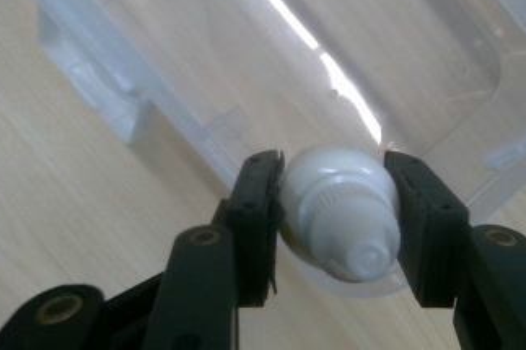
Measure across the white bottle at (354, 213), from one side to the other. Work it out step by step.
Physical size ≈ 2.5 cm
Edges: (286, 217), (395, 212)
Size in the image = √((395 - 286)² + (217 - 212)²) = 109 px
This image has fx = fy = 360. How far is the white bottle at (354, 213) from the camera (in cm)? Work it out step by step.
Distance from the camera = focal length × physical size / size in the image = 360 × 2.5 / 109 = 8.3 cm
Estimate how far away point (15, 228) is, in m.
0.23
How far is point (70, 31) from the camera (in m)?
0.13
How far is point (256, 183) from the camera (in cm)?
8.7
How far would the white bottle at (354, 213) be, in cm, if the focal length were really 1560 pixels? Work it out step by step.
Distance from the camera = focal length × physical size / size in the image = 1560 × 2.5 / 109 = 35.8 cm
